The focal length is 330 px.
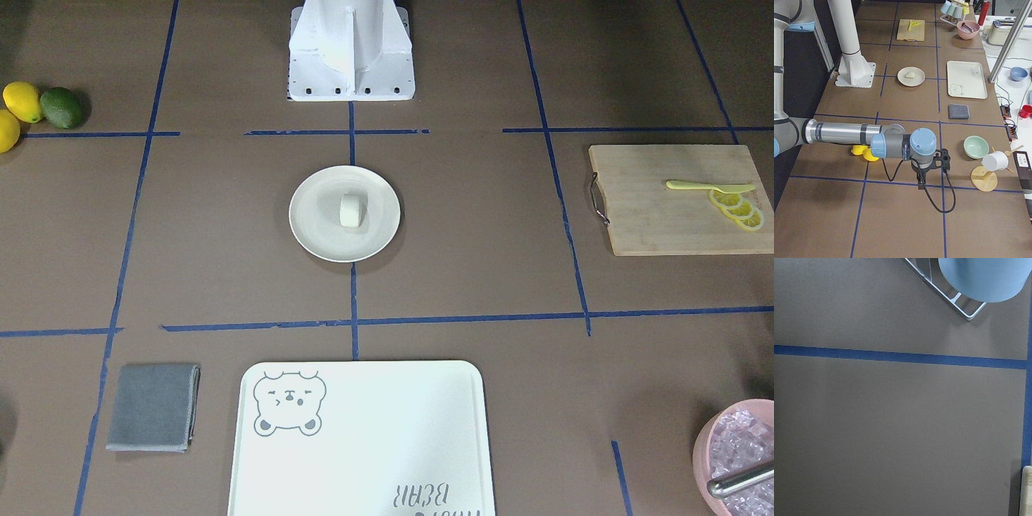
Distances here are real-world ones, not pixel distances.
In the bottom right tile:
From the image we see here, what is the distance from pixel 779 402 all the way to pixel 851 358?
90mm

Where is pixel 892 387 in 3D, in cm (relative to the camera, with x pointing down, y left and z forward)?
(0.1, 1.1, 35.9)

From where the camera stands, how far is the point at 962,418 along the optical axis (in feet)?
1.146

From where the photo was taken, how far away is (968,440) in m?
0.347

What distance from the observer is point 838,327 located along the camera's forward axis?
0.369 meters

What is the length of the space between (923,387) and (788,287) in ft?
0.600

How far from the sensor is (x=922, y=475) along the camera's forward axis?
1.150 ft

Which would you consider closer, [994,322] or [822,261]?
[994,322]

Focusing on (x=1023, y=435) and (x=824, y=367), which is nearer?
(x=1023, y=435)

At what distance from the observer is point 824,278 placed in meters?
0.374

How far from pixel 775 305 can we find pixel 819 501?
8.54 inches

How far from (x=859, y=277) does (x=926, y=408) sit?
15.9cm

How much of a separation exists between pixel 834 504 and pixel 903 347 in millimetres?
181

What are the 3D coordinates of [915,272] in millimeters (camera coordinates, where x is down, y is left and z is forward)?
(-124, -13, 362)

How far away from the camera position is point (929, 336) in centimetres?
35.8

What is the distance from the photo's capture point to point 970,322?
35.4cm

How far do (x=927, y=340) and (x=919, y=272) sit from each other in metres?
0.072

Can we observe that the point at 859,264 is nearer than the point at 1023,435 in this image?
No

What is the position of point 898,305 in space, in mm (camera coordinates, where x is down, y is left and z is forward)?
(-88, 4, 363)

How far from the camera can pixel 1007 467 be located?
0.341 m

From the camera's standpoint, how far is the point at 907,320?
36.1 centimetres
